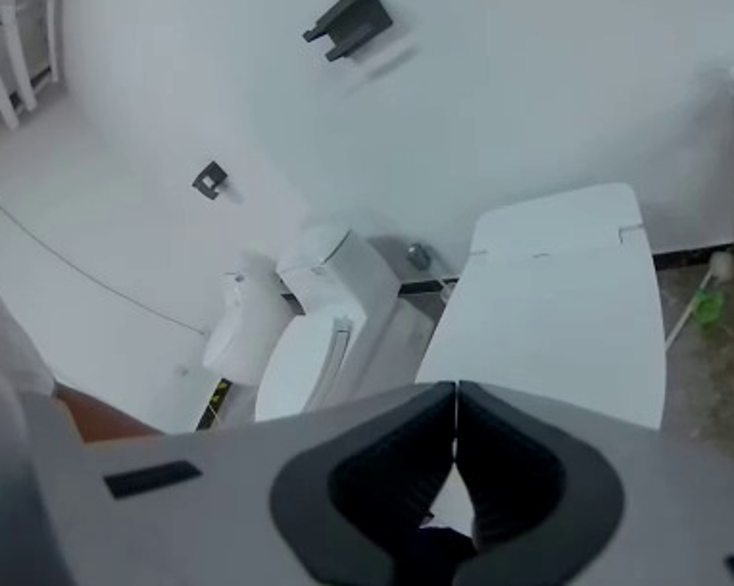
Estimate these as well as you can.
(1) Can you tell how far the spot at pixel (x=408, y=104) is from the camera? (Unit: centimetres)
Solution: Maybe 64.9 centimetres.
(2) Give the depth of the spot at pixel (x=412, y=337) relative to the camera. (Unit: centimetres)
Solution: That's 123.2 centimetres.
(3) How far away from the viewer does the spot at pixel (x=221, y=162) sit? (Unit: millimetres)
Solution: The spot at pixel (x=221, y=162) sits about 1276 millimetres away.
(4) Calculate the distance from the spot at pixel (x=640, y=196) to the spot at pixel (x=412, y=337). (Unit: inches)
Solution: Looks like 38.9 inches.
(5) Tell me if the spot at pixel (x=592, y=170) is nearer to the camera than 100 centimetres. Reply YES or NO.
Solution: YES
